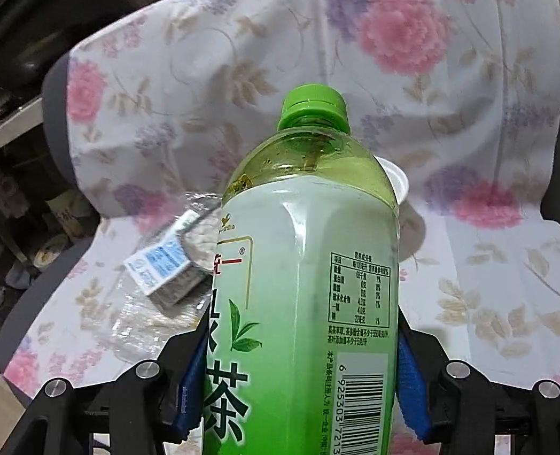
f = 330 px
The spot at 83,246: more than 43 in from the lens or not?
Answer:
No
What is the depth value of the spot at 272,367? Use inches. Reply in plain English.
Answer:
Depth: 2.9 in.
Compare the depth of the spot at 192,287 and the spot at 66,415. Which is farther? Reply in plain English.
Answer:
The spot at 192,287 is further away.
